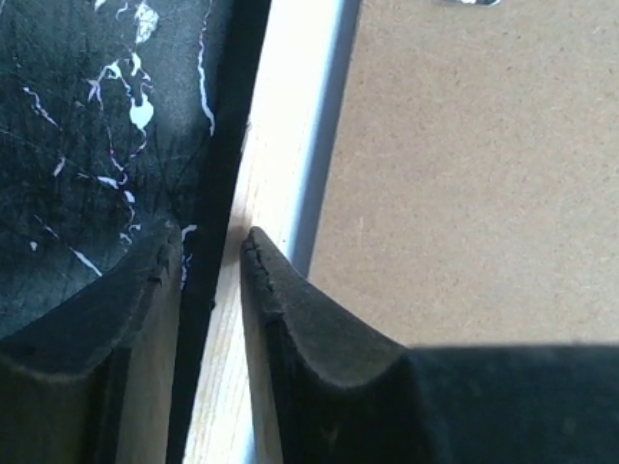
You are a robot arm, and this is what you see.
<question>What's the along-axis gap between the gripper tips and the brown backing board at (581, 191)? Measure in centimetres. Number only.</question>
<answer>3.6</answer>
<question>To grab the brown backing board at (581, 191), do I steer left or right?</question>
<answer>right</answer>
